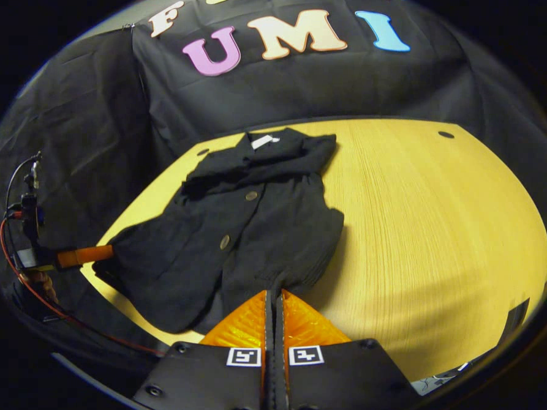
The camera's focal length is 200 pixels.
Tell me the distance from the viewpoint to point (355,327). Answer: approximately 0.150 m
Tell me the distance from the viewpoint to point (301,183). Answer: approximately 0.353 m
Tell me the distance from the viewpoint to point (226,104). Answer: approximately 0.876 m
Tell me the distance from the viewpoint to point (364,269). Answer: approximately 0.201 m
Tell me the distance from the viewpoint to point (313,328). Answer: approximately 0.089 m
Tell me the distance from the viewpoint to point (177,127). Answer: approximately 0.992 m
